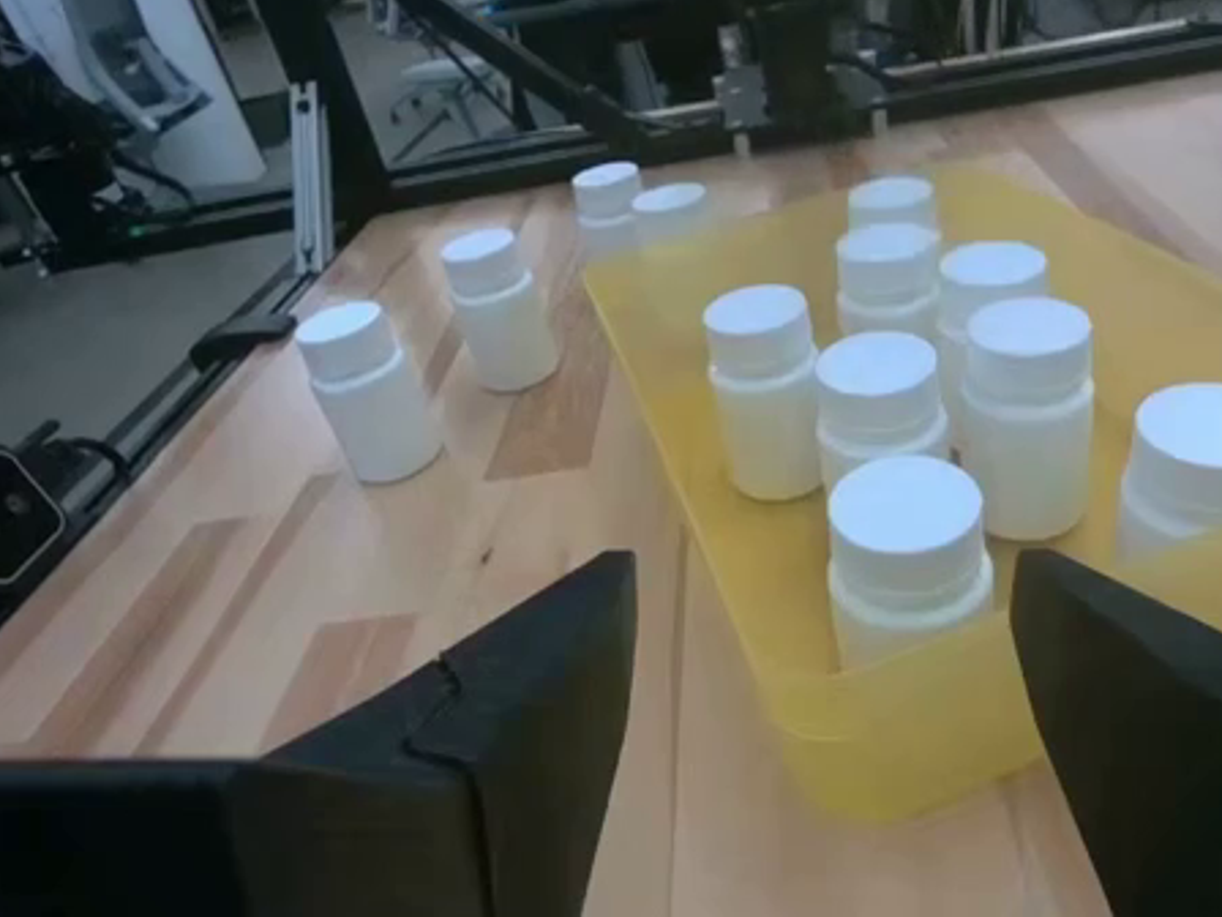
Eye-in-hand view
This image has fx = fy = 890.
<question>If a laser dot intended for the bottle at <1026, 375> fell on the cap at <754, 317>, would the dot be off to the right or left of where it should be?</question>
<answer>Left</answer>
<question>If the photo were rotated a quarter turn counterclockwise, would the bottle at <1026, 375> end up nearer the top or bottom?</question>
<answer>Top</answer>
